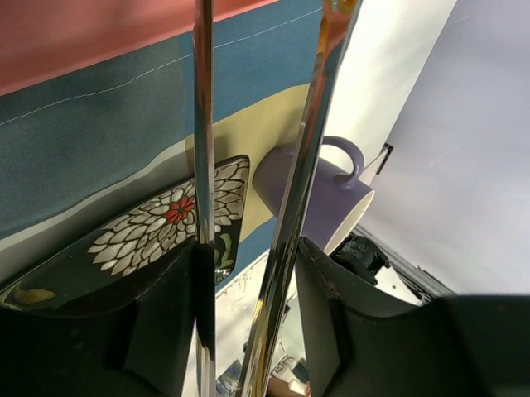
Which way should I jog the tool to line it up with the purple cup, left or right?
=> right
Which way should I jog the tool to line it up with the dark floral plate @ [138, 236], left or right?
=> left
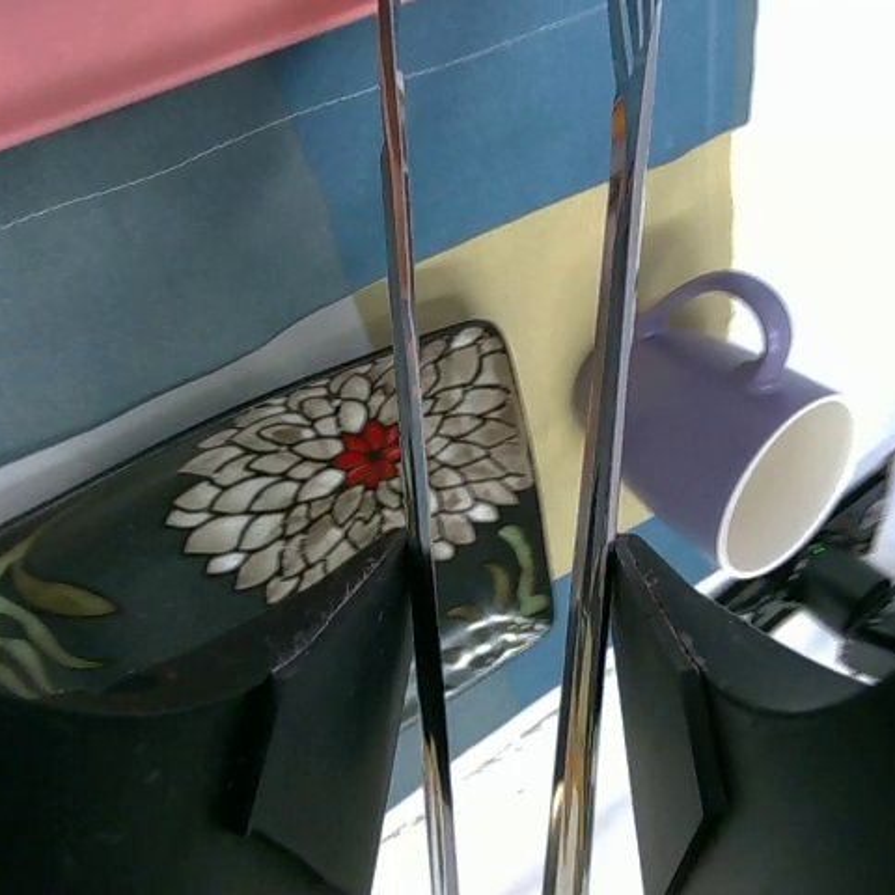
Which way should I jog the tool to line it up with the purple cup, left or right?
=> right
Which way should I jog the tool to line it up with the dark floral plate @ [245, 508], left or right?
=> left
